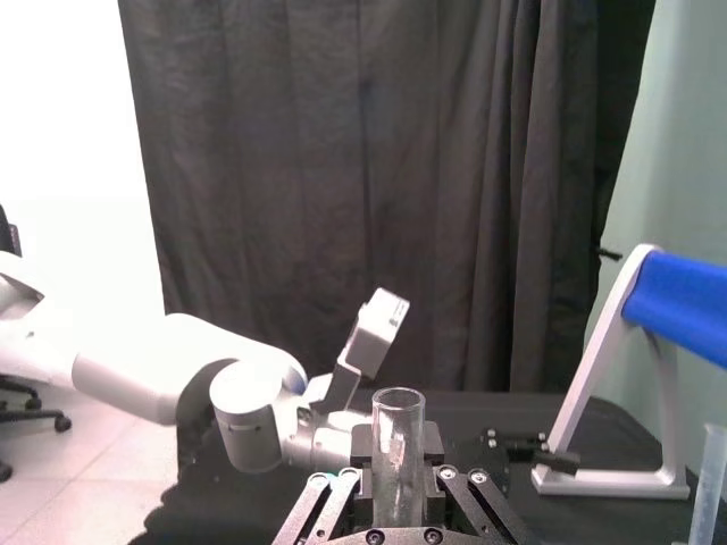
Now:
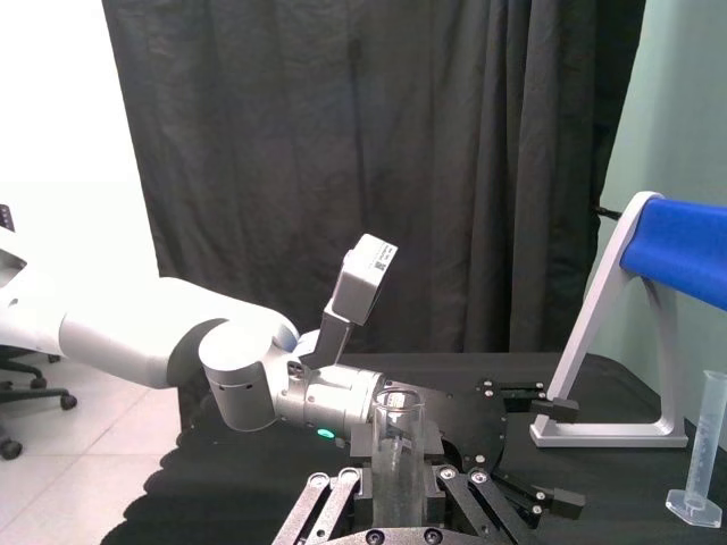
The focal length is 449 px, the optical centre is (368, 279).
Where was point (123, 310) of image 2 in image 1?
[136, 347]
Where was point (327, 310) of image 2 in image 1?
[340, 361]
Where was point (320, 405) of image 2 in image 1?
[327, 450]
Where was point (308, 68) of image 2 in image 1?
[318, 105]
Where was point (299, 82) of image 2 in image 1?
[309, 118]
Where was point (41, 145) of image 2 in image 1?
[53, 168]
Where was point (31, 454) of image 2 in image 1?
[21, 478]
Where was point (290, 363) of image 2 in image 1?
[299, 409]
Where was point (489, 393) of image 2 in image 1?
[492, 443]
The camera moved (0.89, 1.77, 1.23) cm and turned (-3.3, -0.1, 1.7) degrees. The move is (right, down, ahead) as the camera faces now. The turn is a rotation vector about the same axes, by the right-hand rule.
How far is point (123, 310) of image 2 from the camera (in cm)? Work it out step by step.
In image 1: (136, 347)
Lens distortion: small
Corrected for the turn = (136, 347) rotated by (3.3, 0.1, -1.7) degrees = (140, 327)
Shift in x = 140 − 123 = 17 px
Pixels from centre = 140 − 368 = -228 px
Depth = (focal length × move right − pixels from centre × move ahead) / shift = (449 × 0.89 − (-228) × 1.23) / 17 = (399.61 − (-280.44)) / 17 = 680.05 / 17 = 40.0 cm
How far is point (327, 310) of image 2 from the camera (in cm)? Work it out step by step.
In image 1: (340, 361)
Lens distortion: small
Corrected for the turn = (340, 361) rotated by (3.3, 0.1, -1.7) degrees = (343, 335)
Shift in y = 335 − 310 = 25 px
Pixels from centre = 335 − 279 = 56 px
Depth = (focal length × move down − pixels from centre × move ahead) / shift = (449 × 1.77 − 56 × 1.23) / 25 = (794.73 − 68.88) / 25 = 725.85 / 25 = 29.0 cm
